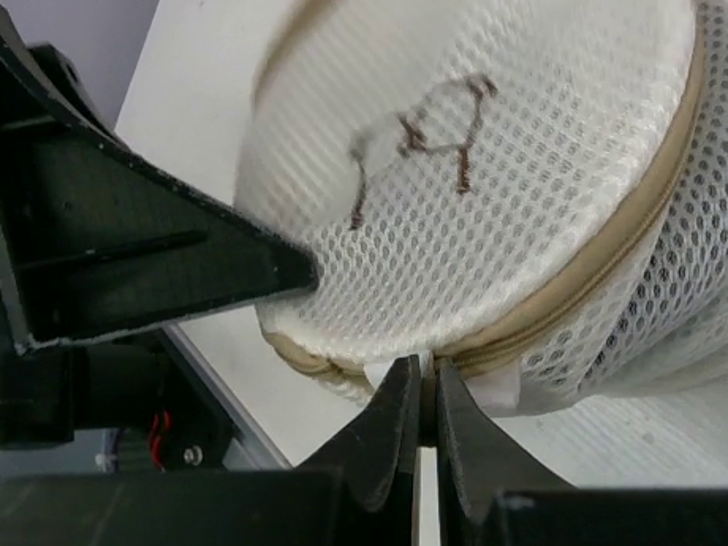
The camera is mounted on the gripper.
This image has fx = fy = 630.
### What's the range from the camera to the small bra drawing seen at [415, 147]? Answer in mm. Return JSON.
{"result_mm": 169}

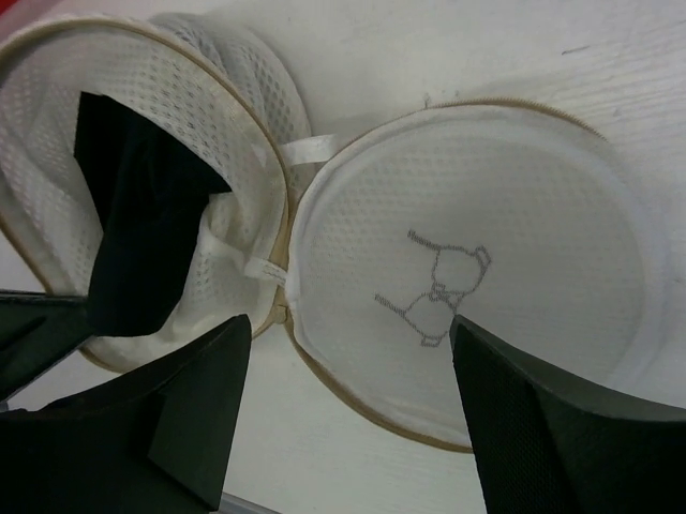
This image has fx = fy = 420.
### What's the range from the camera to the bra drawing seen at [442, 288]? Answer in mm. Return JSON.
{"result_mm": 214}

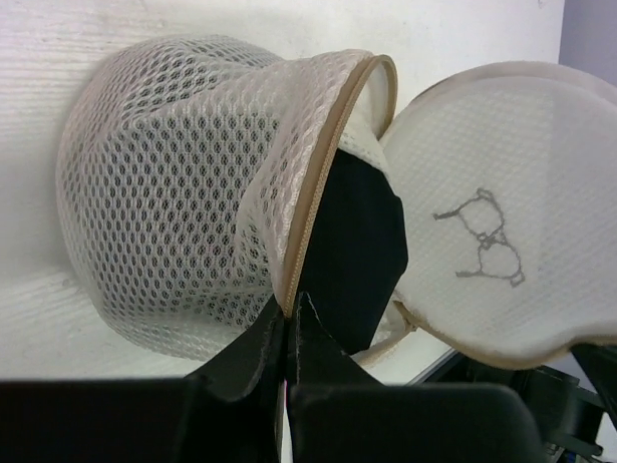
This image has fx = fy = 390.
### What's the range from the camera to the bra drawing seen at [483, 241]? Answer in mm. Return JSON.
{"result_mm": 191}

